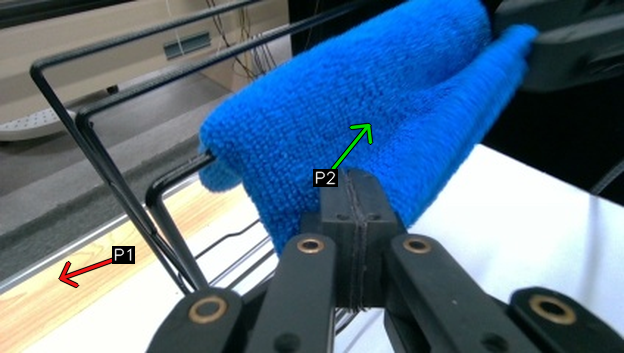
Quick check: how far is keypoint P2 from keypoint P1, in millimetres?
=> Roughly 411 millimetres.
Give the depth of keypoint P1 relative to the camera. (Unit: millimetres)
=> Roughly 363 millimetres.
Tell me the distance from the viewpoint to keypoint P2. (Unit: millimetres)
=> Roughly 134 millimetres.
